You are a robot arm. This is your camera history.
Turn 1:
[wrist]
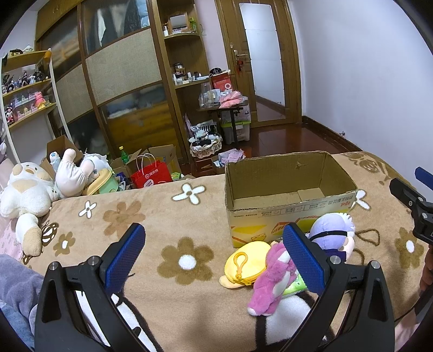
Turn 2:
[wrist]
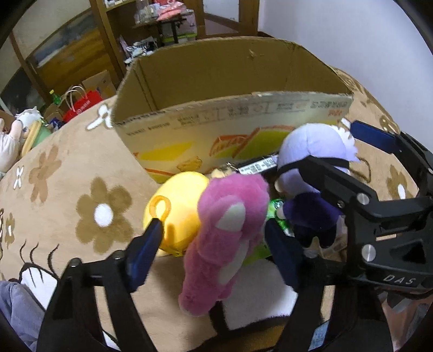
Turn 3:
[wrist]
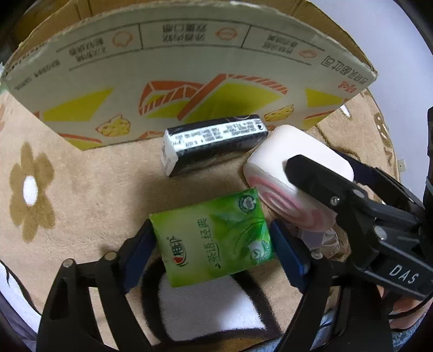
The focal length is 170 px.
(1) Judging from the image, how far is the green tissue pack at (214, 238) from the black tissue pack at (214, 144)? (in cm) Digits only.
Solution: 5.6
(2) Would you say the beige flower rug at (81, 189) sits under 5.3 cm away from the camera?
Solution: No
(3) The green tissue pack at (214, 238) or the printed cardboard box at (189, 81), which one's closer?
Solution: printed cardboard box
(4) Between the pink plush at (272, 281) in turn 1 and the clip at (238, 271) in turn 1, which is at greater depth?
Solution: clip
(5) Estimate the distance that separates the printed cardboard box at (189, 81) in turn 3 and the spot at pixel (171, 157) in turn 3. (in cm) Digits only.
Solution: 4.2
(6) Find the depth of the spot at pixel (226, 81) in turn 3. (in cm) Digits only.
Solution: 7.8
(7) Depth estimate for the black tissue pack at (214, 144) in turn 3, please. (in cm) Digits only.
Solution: 8.9
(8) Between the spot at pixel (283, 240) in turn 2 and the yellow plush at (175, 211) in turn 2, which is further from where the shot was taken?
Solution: yellow plush at (175, 211) in turn 2
